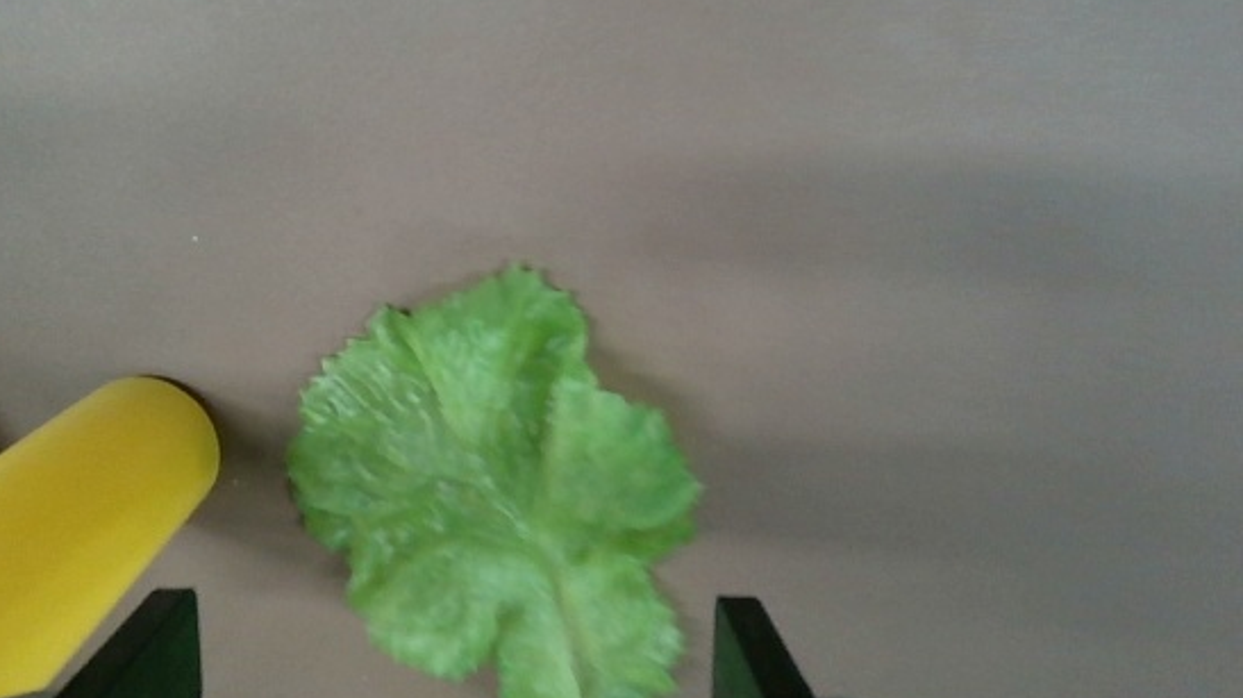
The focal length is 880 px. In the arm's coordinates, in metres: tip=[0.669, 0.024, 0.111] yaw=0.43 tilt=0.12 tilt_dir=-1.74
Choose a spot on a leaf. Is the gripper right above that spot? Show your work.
Leaf: pixel (498, 496)
Where the gripper would land: (504, 423)
Offset right in the picture ≈ -0.002 m
Offset up in the picture ≈ -0.024 m
Picture right, in the arm's axes = (cos(yaw), sin(yaw)) = (cos(0.43), sin(0.43)) = (0.909, 0.417)
Picture up, in the arm's axes = (-sin(yaw), cos(yaw)) = (-0.417, 0.909)
Move = offset right × picture right + offset up × picture up = -0.002 × (0.909, 0.417) + (-0.024) × (-0.417, 0.909) = (0.008, -0.023) m
Goal = tip + move = (0.669, 0.024) + (0.008, -0.023) = (0.677, 0.001) m
Distance to move = √(0.008² + (-0.023)²) = 0.024 m
Lined up (within 0.02 m)? 0.024 ≥ 0.02, so no
